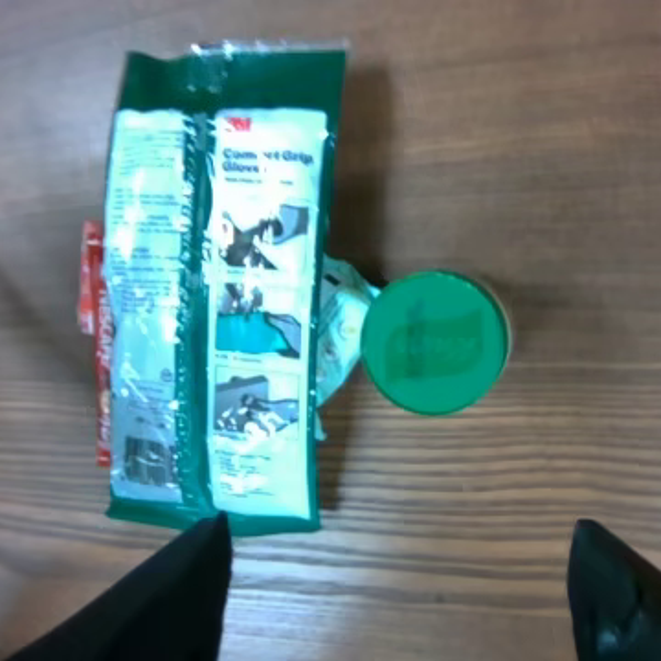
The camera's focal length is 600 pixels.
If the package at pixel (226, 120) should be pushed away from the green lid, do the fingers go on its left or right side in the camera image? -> right
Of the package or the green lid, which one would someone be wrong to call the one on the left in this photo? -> the green lid
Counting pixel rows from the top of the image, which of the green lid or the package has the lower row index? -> the package
